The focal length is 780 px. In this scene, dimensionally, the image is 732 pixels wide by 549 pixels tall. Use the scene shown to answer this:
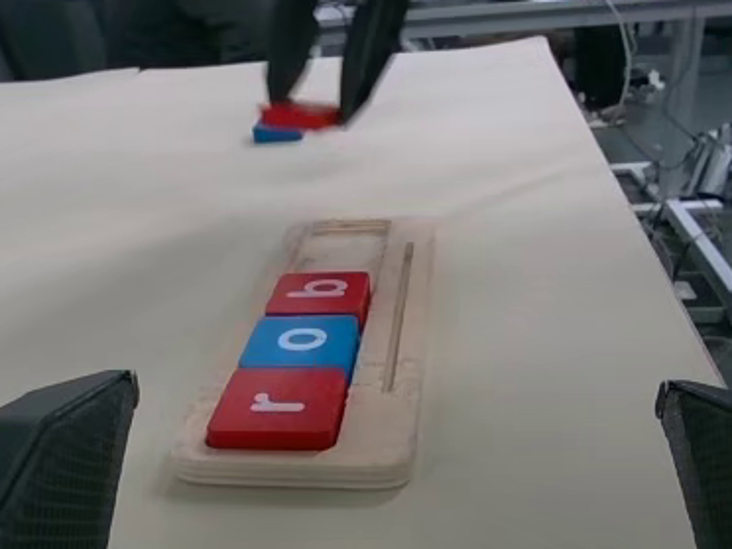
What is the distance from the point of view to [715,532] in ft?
0.283

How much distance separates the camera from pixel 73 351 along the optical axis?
0.947 ft

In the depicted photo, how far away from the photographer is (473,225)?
1.224 feet

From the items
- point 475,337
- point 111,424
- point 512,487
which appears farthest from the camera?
point 475,337

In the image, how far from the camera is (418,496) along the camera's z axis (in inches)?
7.88

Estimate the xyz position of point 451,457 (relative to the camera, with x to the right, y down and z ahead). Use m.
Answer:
(0.024, 0.052, 0.216)

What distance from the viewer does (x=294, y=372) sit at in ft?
0.765

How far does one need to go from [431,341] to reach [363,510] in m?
0.094

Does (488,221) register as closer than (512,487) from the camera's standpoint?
No

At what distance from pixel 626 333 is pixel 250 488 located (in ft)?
0.459

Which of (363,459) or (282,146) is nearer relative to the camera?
(363,459)

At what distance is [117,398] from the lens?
9.2 centimetres

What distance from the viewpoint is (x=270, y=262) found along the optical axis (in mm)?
349

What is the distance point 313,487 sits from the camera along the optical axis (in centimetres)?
20.2

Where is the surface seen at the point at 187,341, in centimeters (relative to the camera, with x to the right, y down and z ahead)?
(-6.7, 2.6, 29.0)

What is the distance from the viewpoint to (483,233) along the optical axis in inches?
14.28

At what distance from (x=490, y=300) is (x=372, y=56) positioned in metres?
0.116

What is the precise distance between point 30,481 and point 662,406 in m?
0.077

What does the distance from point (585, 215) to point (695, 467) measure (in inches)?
11.59

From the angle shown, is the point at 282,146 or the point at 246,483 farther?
the point at 282,146

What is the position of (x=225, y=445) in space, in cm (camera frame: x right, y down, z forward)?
(-3.9, 4.8, 21.0)

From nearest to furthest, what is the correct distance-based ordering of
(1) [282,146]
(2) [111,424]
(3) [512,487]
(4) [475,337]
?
(2) [111,424]
(3) [512,487]
(4) [475,337]
(1) [282,146]

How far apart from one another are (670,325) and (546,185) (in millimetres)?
158
